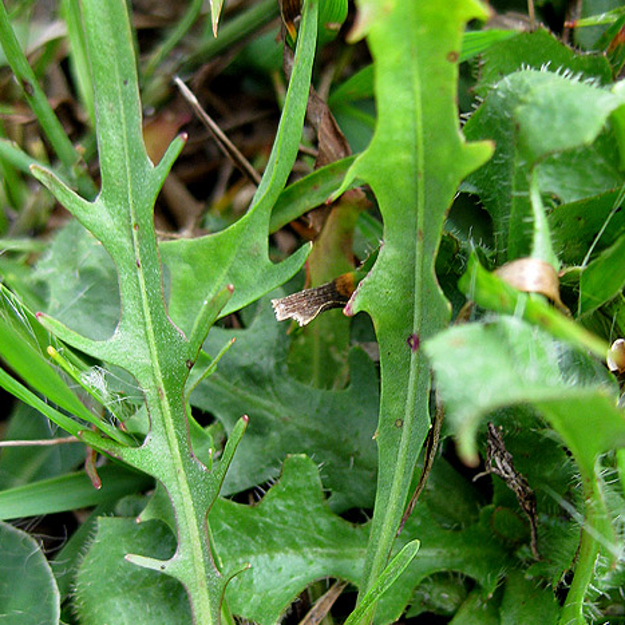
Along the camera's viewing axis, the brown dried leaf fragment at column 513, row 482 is 155 millimeters out.
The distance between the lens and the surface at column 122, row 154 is 146 millimeters.
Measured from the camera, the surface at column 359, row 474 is 169 millimeters away.
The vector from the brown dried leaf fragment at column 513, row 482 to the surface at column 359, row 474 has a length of 26 millimeters.
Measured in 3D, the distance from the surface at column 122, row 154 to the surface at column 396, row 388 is 48 millimeters.
